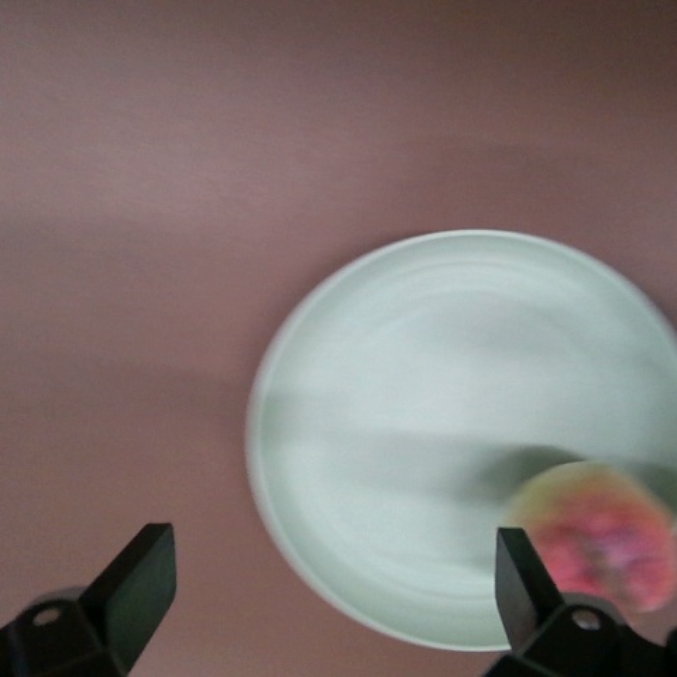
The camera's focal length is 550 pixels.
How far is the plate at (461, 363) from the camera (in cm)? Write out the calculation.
True size ≈ 23.6 cm
Edges: (282, 554), (652, 304)
Size in pixels = √((652 - 282)² + (554 - 304)²) = 447 px
Depth = focal length × true size / size in pixels = 550 × 23.6 / 447 = 29.0 cm
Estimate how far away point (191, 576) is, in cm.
33.7
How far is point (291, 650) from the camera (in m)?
0.338
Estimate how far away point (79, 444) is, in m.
0.329
